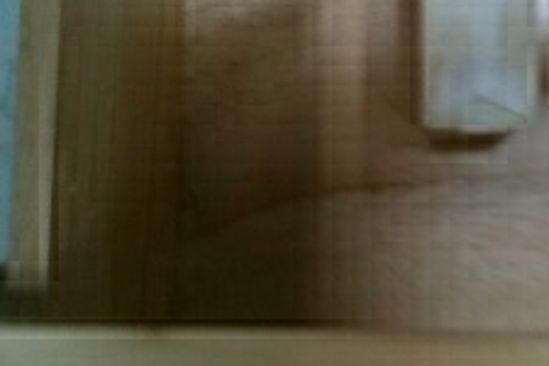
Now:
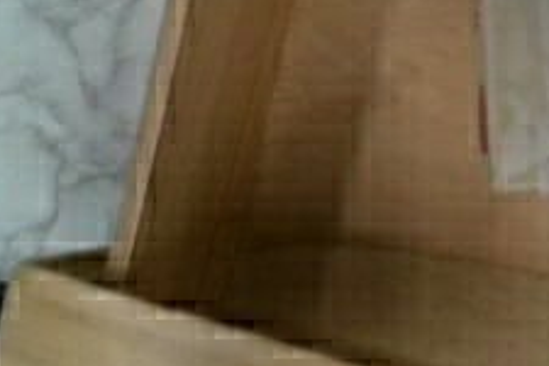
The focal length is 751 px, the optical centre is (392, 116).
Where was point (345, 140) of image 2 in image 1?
[305, 52]
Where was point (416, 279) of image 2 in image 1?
[441, 218]
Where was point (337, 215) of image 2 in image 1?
[316, 157]
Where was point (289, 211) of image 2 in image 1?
[243, 166]
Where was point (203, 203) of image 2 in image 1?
[131, 164]
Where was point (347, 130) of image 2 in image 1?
[306, 38]
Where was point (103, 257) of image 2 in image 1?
out of view
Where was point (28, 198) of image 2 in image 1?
out of view
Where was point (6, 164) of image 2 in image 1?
out of view
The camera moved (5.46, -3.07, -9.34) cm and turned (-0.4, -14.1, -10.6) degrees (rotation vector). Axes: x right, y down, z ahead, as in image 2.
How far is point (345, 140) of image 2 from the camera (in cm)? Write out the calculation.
Same point in image 1: (305, 52)
Lens distortion: small
Without the rotation = (305, 52) rotated by (0.4, 14.1, 10.6) degrees = (504, 49)
Parallax in x = 504 - 345 = 159 px
Pixels from centre = 504 - 392 = 112 px
Depth = (focal length · move right - pixels from centre · move ahead) / parallax = (751 · 5.46 - 112 · (-9.34)) / 159 = (4100.46 - (-1046.08)) / 159 = 5146.54 / 159 = 32.4 cm
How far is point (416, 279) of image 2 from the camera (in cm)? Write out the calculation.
Same point in image 1: (441, 218)
Lens distortion: small
Without the rotation = (441, 218) rotated by (0.4, 14.1, 10.6) degrees = (612, 242)
Parallax in x = 612 - 416 = 196 px
Pixels from centre = 612 - 392 = 220 px
Depth = (focal length · move right - pixels from centre · move ahead) / parallax = (751 · 5.46 - 220 · (-9.34)) / 196 = (4100.46 - (-2054.8)) / 196 = 6155.26 / 196 = 31.4 cm
